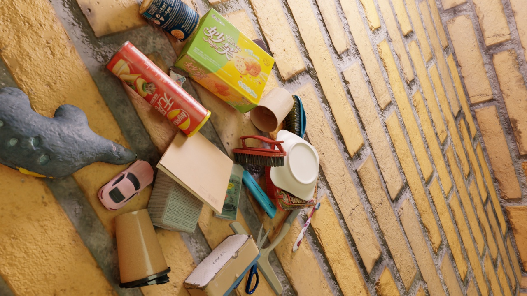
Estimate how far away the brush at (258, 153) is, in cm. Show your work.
Edges: (233, 149), (286, 155)
Actual size parallel to the image plane ≈ 12.9 cm
Size in the image = √((286 − 233)² + (155 − 149)²) = 53 px
Focal length ≈ 380 px
Distance from the camera = focal length × actual size / size in the image = 380 × 12.9 / 53 = 92.5 cm
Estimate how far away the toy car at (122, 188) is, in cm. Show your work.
Edges: (101, 203), (151, 166)
Actual size parallel to the image plane ≈ 11.9 cm
Size in the image = √((151 − 101)² + (203 − 166)²) = 62 px
Distance from the camera = focal length × actual size / size in the image = 380 × 11.9 / 62 = 72.9 cm
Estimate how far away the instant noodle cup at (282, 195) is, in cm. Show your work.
Edges: (265, 183), (316, 203)
Actual size parallel to the image plane ≈ 14.8 cm
Size in the image = √((316 − 265)² + (203 − 183)²) = 55 px
Distance from the camera = focal length × actual size / size in the image = 380 × 14.8 / 55 = 102.3 cm
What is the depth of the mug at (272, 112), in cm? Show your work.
Edges: (289, 91), (256, 128)
Actual size parallel to the image plane ≈ 13.1 cm
Size in the image = √((289 − 256)² + (128 − 91)²) = 50 px
Distance from the camera = focal length × actual size / size in the image = 380 × 13.1 / 50 = 99.6 cm
